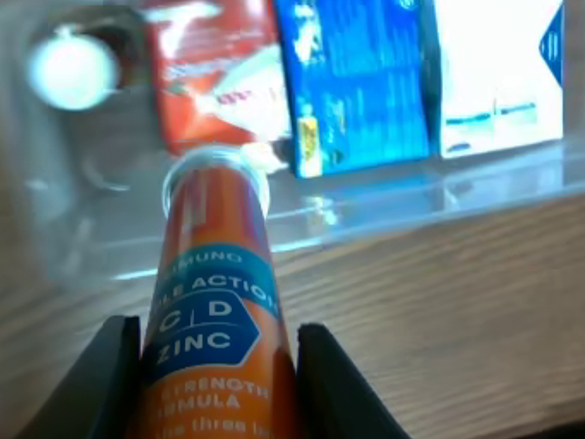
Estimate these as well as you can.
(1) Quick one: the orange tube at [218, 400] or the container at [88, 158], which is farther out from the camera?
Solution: The container
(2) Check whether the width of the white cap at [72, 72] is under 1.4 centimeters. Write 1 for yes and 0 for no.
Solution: 0
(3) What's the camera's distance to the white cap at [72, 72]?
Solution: 21.9 centimeters
